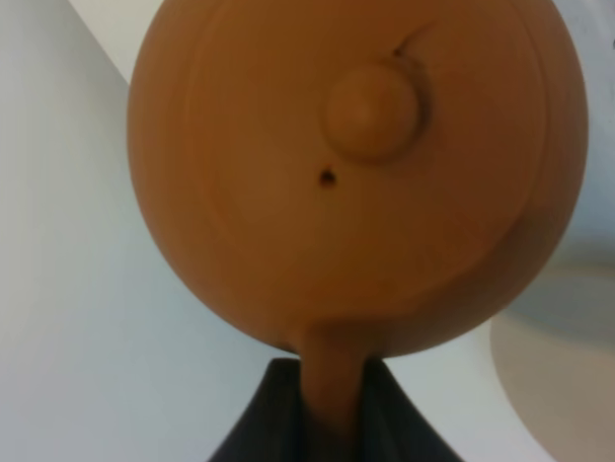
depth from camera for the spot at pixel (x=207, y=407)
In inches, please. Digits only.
16.2
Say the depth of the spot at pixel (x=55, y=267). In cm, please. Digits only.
38.0
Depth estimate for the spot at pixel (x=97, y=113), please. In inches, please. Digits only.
16.2
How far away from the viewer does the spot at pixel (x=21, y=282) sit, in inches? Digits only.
14.6
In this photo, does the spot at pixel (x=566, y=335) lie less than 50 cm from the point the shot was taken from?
yes
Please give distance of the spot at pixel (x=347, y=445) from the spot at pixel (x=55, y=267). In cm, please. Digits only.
32.5
